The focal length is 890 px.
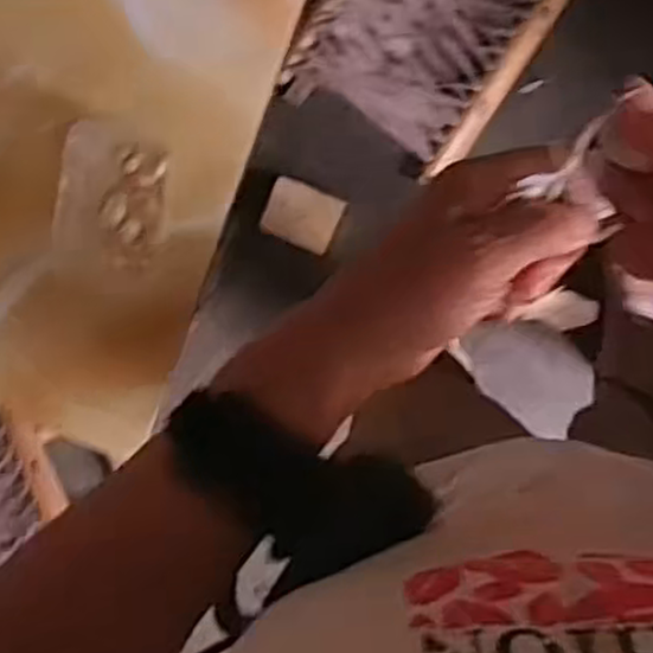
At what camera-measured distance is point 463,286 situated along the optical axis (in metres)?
0.33

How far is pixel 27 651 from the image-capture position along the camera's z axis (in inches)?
12.21

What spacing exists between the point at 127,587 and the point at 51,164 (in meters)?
0.62

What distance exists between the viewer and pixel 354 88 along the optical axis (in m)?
0.99

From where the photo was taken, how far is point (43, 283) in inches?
34.54

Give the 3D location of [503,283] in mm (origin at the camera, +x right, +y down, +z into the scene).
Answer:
(64, -17, 332)

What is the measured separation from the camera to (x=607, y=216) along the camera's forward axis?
34.4 cm

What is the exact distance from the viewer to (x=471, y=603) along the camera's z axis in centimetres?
27.9

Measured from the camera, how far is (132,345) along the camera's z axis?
948mm

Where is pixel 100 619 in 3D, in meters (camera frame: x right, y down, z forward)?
(-0.080, 0.100, 0.322)

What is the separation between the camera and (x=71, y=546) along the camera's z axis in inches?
12.70

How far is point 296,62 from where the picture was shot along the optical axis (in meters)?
0.98

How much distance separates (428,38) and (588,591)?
31.84 inches

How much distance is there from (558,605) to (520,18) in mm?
822

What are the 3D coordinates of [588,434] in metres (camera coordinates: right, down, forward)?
(0.222, 0.087, 0.800)
